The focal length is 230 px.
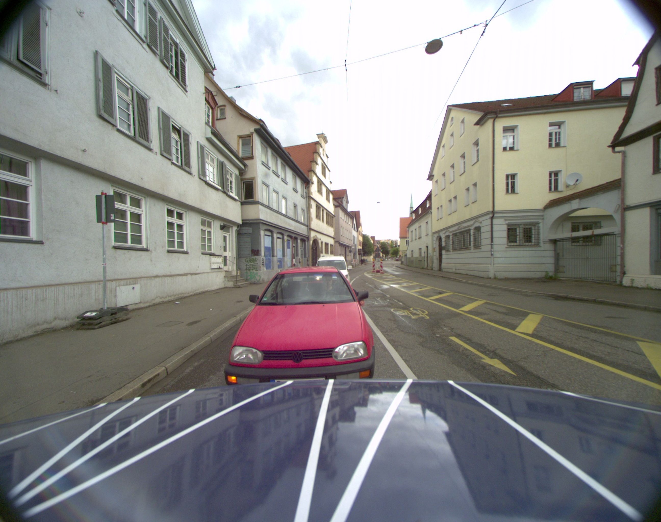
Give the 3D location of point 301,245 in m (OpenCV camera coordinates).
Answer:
(-2.96, -1.73, 22.49)

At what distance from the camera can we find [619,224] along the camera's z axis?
10.8m

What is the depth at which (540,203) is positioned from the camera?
14962 mm

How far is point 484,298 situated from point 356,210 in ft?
183

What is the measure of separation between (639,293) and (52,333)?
1875 centimetres

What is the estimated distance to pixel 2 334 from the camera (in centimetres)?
399

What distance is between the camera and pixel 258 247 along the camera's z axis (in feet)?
46.5

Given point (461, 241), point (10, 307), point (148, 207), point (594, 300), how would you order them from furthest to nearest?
point (461, 241), point (594, 300), point (148, 207), point (10, 307)

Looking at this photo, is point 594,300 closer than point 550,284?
Yes

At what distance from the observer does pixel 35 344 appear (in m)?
4.40

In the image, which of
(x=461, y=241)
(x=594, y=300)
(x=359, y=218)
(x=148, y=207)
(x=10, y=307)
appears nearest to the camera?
(x=10, y=307)

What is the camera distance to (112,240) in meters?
6.21

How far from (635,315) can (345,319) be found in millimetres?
9173

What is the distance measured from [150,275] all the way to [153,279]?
169 mm

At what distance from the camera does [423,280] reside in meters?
17.0

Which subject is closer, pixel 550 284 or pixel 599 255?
pixel 550 284

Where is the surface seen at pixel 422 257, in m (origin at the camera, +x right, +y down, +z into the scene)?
(12.69, -0.89, 32.41)

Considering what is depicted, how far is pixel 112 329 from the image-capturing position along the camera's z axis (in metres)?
5.23

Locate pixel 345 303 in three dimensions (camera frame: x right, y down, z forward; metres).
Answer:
(0.25, 0.71, 4.14)

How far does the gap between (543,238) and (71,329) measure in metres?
22.1

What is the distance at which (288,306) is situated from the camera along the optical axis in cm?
428

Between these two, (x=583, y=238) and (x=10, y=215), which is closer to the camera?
(x=10, y=215)

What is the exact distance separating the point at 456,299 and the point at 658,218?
9.06 metres
